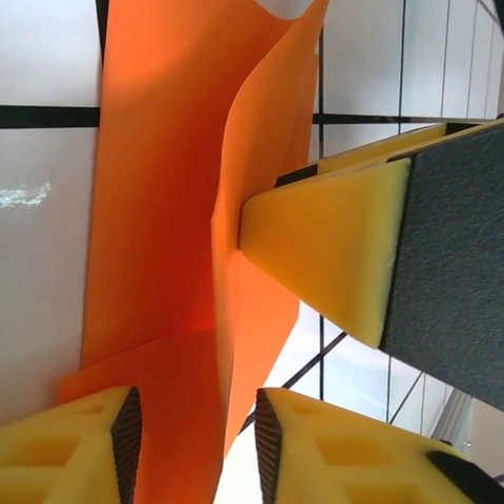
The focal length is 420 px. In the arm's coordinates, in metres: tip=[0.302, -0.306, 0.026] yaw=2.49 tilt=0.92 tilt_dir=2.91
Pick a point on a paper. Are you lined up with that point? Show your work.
Paper: at (163, 189)
Going straight down, the gripper lands at: (153, 387)
Gap right in the picture ≈ 0.006 m
Gap up in the picture ≈ 0.048 m
Picture right, in the arm's axes = (cos(yaw), sin(yaw)) = (cos(2.49), sin(2.49)) = (-0.795, 0.606)
Picture up, in the arm's axes = (-sin(yaw), cos(yaw)) = (-0.606, -0.795)
Move = gap right × picture right + gap up × picture up = 0.006 × (-0.795, 0.606) + 0.048 × (-0.606, -0.795) = (-0.034, -0.035) m
Target = tip + move = (0.302, -0.306) + (-0.034, -0.035) = (0.268, -0.341) m
Distance to move = √((-0.034)² + (-0.035)²) = 0.049 m
Lined up (within 0.02 m)? 0.049 ≥ 0.02, so no
